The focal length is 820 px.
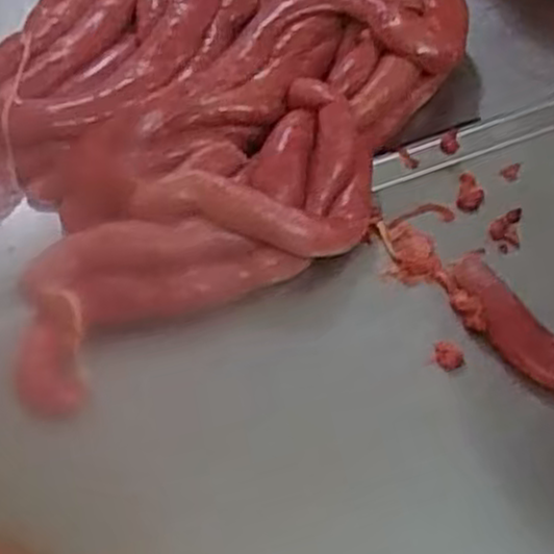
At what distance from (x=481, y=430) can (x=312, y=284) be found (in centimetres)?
14.3

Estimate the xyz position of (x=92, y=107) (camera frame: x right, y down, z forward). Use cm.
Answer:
(-14.1, -12.9, 61.8)

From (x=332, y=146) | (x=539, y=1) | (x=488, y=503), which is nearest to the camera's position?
(x=488, y=503)

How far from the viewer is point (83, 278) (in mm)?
537

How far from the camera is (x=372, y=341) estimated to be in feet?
1.769

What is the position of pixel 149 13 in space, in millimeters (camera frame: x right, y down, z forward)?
(-106, -220, 672)

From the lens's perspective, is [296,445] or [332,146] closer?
[296,445]

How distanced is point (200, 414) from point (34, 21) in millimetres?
367

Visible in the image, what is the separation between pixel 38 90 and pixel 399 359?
1.146ft

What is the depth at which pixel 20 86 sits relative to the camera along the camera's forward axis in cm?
62.8

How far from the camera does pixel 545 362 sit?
0.523m

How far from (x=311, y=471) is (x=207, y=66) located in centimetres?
31.8

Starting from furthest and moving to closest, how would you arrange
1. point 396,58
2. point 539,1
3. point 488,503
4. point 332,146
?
point 539,1
point 396,58
point 332,146
point 488,503

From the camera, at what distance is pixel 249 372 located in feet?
1.736

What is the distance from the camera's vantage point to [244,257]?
0.545 m

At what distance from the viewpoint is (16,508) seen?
1.559 feet

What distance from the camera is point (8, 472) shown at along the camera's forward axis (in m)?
0.494

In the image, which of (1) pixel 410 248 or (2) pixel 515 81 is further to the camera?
(2) pixel 515 81

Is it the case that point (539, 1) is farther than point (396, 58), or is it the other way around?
point (539, 1)

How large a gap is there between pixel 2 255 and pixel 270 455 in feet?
0.825

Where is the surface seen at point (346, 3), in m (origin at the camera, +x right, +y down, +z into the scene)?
(0.055, -0.217, 0.647)

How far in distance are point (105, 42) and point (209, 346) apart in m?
0.288

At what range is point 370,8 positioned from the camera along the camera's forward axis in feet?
2.070
